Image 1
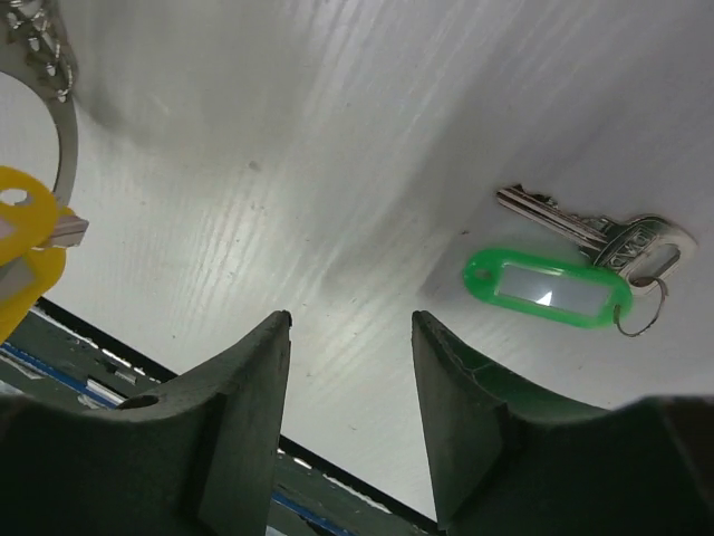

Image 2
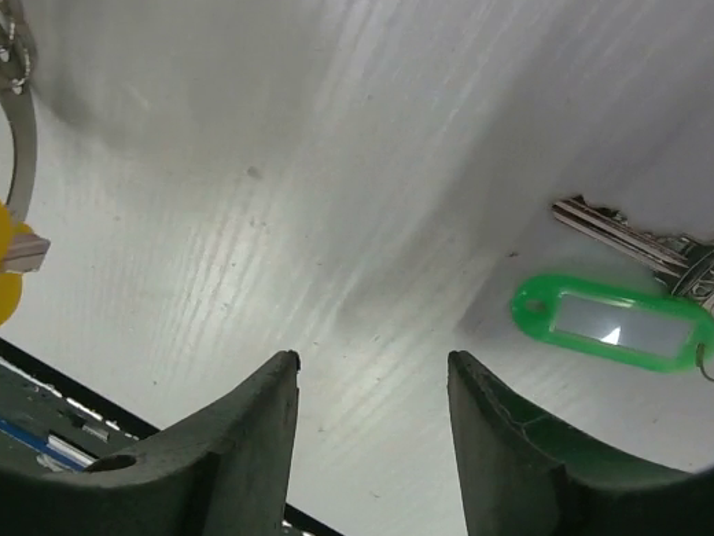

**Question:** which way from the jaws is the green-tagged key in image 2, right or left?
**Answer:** right

